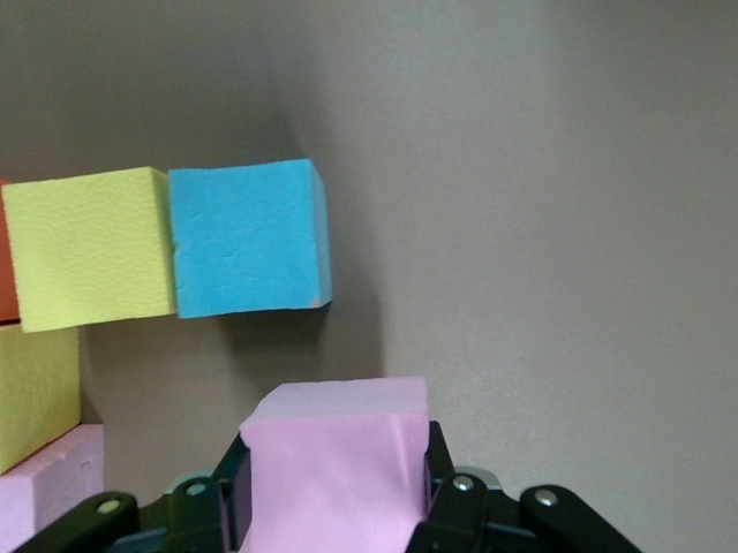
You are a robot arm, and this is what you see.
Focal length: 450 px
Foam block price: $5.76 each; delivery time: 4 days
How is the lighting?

The lighting is somewhat dim and uneven, with soft shadows on the grey surface.

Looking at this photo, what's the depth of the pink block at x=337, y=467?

~13.2 cm

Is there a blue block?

Yes, there is one.

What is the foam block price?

The foam block price is $5.76 each.

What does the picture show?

A black gripper holds a pink block near several other coloured blocks on a plain grey surface.

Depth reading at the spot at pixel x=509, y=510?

~10.9 cm

